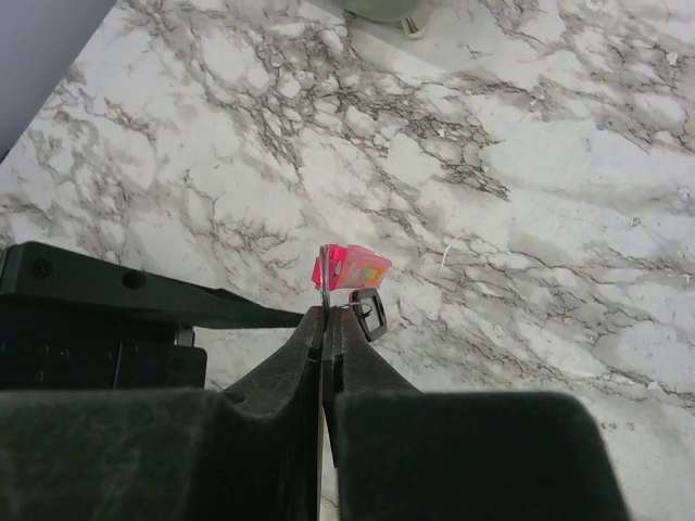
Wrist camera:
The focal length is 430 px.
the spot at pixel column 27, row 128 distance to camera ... 55.0 cm
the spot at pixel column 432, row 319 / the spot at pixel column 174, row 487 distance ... 36.5 cm
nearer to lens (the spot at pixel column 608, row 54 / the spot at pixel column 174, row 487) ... the spot at pixel column 174, row 487
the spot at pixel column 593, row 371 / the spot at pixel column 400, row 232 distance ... 20.0 cm
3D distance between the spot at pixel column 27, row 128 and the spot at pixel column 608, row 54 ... 67.5 cm
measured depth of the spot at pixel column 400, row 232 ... 40.4 cm
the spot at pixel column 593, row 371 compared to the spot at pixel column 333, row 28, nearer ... the spot at pixel column 593, row 371
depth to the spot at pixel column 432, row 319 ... 38.4 cm
